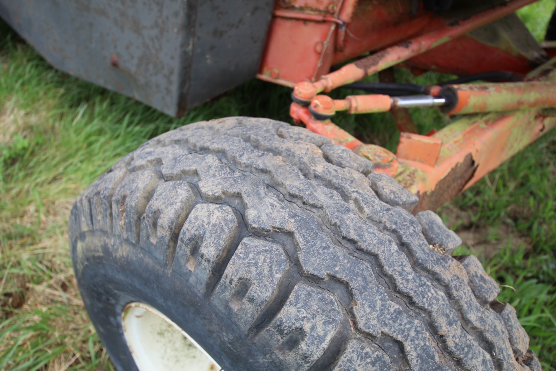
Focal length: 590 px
closer one (the spot at pixel (184,306), the spot at pixel (59,190)):
The spot at pixel (184,306).
the black hydraulic hose seen at (422,89) distance from the spot at pixel (184,306):
0.79 m.
camera range to the black hydraulic hose seen at (422,89):
1.35 m.
the spot at pixel (55,278) camera range:
1.25 m.
the spot at pixel (59,190)–the spot at pixel (60,204) distance:
0.04 m.
the spot at pixel (60,204) z-depth:
1.39 m.
